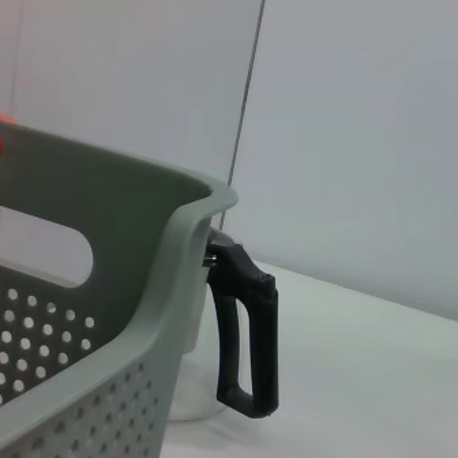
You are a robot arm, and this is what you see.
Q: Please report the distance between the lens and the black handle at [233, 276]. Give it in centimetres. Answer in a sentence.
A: The black handle at [233, 276] sits 50.3 centimetres from the camera.
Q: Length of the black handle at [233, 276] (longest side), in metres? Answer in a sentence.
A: Measured end to end, the black handle at [233, 276] is approximately 0.109 metres.
